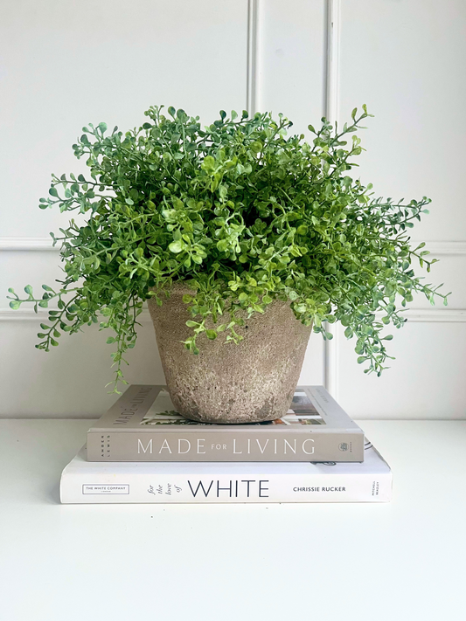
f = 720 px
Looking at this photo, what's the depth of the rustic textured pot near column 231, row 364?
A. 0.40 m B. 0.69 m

B.

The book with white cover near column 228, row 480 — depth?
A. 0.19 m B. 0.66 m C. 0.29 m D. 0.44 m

B.

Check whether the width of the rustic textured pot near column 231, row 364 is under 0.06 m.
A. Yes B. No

B.

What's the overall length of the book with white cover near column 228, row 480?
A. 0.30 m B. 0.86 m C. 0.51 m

A.

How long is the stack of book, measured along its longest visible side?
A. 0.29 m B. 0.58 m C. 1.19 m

A.

